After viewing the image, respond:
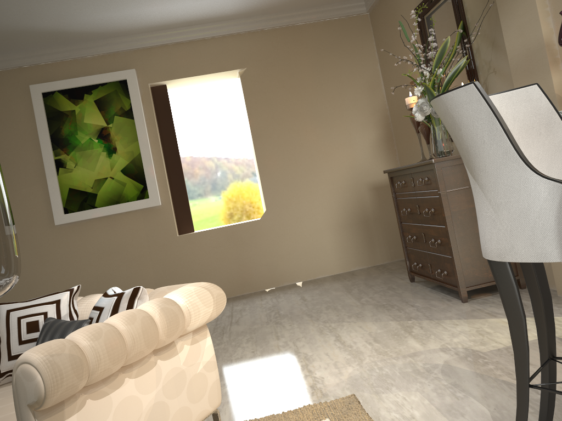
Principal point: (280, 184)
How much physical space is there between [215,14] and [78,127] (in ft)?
4.88

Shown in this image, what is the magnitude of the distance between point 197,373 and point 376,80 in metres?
3.52

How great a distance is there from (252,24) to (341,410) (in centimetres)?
345

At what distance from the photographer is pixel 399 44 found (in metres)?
3.93

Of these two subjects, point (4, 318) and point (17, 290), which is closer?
point (4, 318)

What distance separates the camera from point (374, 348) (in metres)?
2.24

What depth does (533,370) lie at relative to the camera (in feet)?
5.57

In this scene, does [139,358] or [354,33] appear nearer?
[139,358]

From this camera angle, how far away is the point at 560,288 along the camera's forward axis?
8.02ft

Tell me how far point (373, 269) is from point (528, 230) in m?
3.24

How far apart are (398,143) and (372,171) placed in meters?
0.34

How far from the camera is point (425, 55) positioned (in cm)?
276

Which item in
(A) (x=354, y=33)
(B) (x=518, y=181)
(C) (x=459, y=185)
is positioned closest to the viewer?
(B) (x=518, y=181)

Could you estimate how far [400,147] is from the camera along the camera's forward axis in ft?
14.2

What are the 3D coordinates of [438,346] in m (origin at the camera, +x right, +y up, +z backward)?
(0.68, -0.70, -2.11)

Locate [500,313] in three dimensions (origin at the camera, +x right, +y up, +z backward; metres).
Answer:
(1.08, -0.63, -2.38)

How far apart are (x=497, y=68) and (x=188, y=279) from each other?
9.38ft

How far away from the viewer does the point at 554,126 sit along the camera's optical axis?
128 cm

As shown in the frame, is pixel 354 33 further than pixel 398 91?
Yes

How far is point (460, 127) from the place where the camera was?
1.12 m

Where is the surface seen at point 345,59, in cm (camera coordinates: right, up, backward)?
(58, 113, -440)

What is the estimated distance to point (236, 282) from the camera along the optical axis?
4.19 metres

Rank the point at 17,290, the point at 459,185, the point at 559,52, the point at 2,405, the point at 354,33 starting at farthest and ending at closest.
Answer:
the point at 354,33, the point at 17,290, the point at 459,185, the point at 559,52, the point at 2,405
